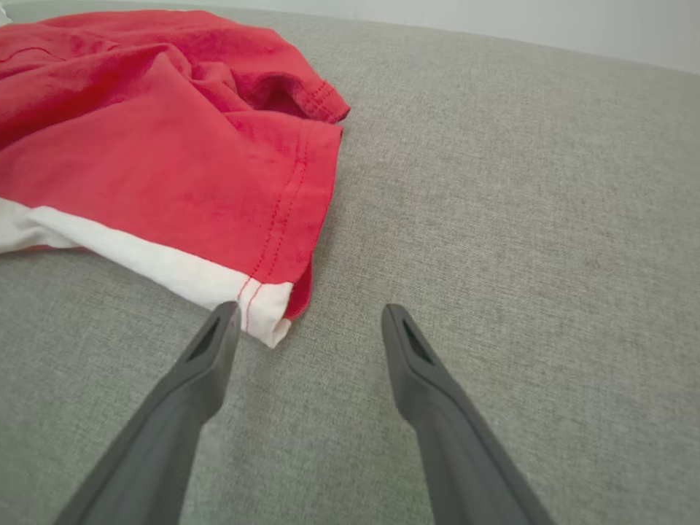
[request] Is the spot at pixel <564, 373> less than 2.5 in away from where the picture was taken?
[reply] No
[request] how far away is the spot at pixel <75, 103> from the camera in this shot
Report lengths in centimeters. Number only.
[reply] 16.7
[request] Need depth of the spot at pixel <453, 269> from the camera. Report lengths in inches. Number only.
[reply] 6.2
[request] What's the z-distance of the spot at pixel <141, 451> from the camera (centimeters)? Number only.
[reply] 5.9
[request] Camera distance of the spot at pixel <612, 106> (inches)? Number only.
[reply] 9.8
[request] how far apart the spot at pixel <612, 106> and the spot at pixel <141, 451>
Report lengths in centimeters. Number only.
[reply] 31.4
